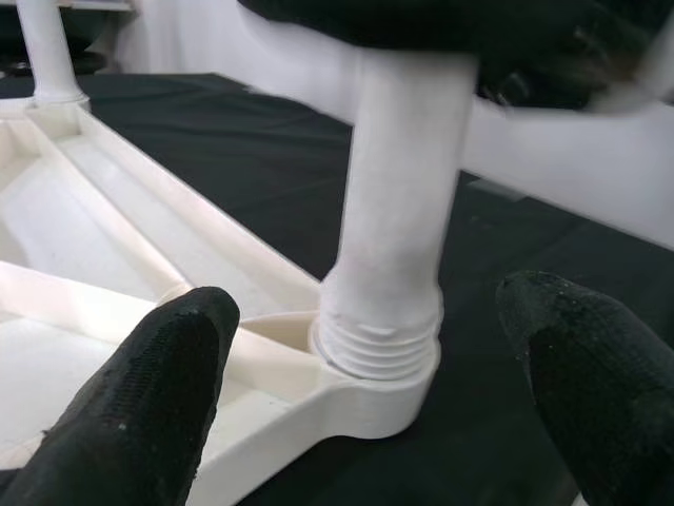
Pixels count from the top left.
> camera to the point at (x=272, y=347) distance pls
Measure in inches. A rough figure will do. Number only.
7
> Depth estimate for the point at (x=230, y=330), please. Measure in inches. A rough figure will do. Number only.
4
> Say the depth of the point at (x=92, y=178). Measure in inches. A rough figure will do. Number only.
13
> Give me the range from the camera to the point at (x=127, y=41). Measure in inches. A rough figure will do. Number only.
37
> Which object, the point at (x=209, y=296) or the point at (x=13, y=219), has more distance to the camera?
point at (x=13, y=219)
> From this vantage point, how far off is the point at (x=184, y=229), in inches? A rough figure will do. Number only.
11
